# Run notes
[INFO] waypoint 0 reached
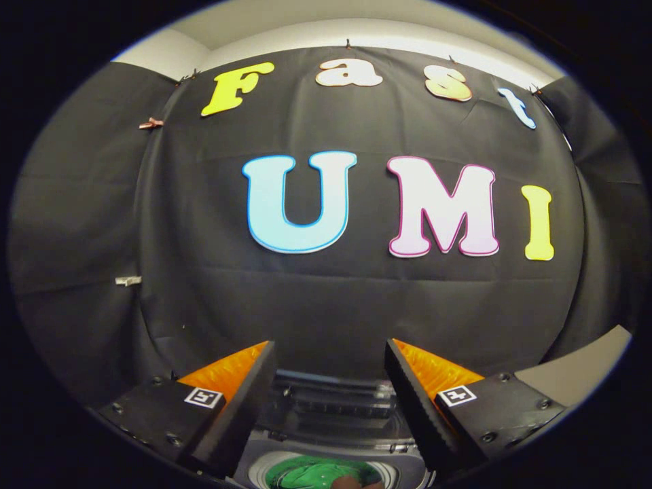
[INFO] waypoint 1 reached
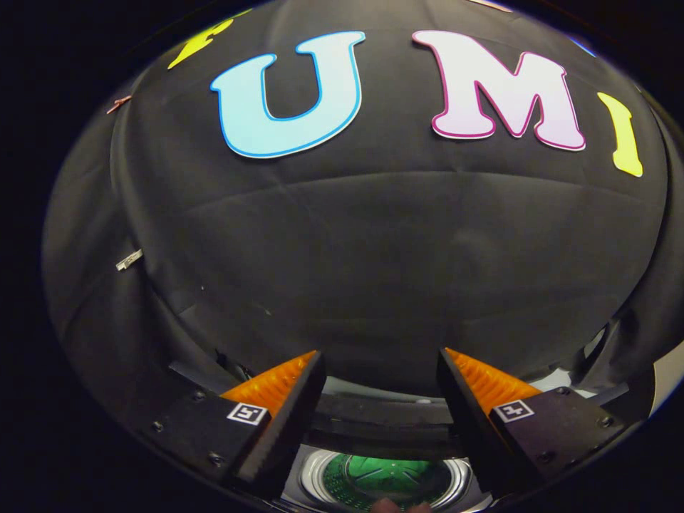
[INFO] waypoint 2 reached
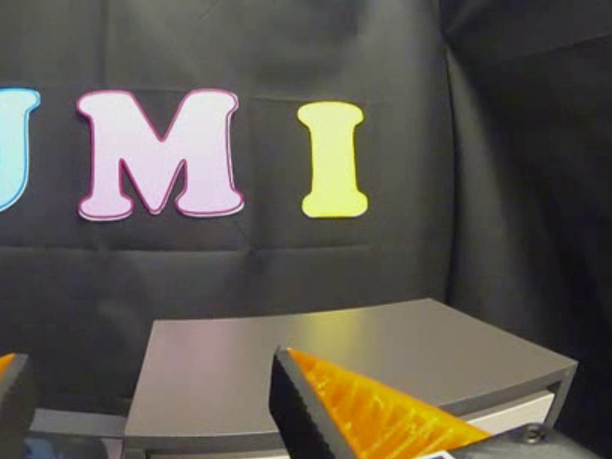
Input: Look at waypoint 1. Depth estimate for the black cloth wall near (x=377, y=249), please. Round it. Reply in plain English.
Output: The distance between the camera and the black cloth wall near (x=377, y=249) comes out to 45 cm.
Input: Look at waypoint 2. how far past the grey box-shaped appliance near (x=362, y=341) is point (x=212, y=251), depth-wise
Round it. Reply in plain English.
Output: The camera's distance to point (x=212, y=251) is greater than its distance to the grey box-shaped appliance near (x=362, y=341) by 52 cm.
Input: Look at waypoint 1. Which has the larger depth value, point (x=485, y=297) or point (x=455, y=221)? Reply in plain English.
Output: Of the two, point (x=485, y=297) and point (x=455, y=221), the farther is point (x=485, y=297).
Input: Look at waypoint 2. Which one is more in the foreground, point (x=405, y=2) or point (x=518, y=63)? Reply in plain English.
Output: Checking point (x=405, y=2) against point (x=518, y=63), the one with less depth is point (x=518, y=63).
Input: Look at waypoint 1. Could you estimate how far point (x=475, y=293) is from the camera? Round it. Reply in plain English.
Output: The camera is separated from point (x=475, y=293) by 46 cm.
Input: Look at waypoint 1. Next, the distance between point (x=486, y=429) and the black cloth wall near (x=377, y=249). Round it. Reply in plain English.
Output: In the real scene, point (x=486, y=429) and the black cloth wall near (x=377, y=249) are separated by 41 cm, point to point.
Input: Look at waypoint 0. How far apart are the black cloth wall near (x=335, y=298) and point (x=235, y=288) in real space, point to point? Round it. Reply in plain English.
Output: The distance of the black cloth wall near (x=335, y=298) from point (x=235, y=288) is about 29 cm.
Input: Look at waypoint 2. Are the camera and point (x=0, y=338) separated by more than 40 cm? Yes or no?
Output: yes
